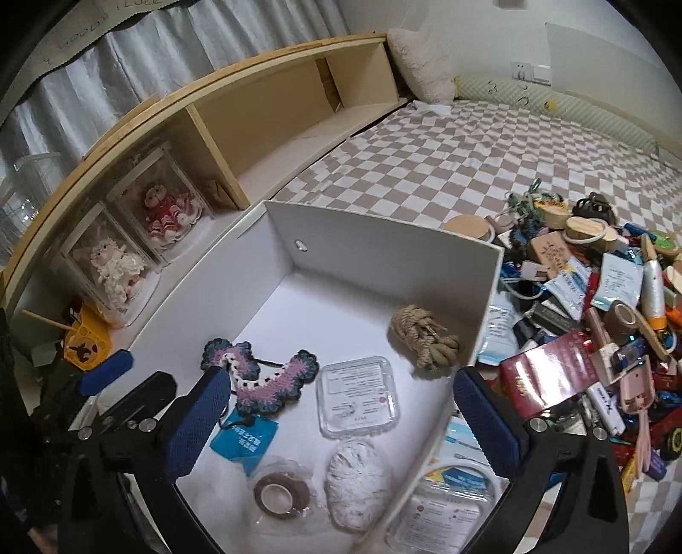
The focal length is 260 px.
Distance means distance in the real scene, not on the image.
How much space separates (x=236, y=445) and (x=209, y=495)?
0.09m

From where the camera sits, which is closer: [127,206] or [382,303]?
[382,303]

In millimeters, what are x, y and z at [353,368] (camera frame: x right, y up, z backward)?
(10, -74, -252)

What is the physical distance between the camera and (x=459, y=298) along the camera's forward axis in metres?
0.23

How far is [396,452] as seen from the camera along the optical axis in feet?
0.66

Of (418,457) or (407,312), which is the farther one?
(407,312)

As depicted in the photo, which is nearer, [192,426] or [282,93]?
[192,426]

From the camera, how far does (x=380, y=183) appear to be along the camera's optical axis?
1.550 ft

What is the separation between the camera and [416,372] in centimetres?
24.3

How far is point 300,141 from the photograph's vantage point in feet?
2.28

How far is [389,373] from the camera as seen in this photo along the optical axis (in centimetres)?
24.4

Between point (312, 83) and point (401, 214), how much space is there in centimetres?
74.1

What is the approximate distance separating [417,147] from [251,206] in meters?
0.40

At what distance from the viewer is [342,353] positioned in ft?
0.91

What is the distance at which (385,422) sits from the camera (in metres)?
0.22

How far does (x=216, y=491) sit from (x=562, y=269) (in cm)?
48.3

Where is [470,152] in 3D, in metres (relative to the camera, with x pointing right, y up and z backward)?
(0.284, 0.315, -0.479)

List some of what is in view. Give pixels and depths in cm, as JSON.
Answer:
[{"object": "brown-and-cream checkered bedspread", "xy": [448, 141], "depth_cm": 52.7}]
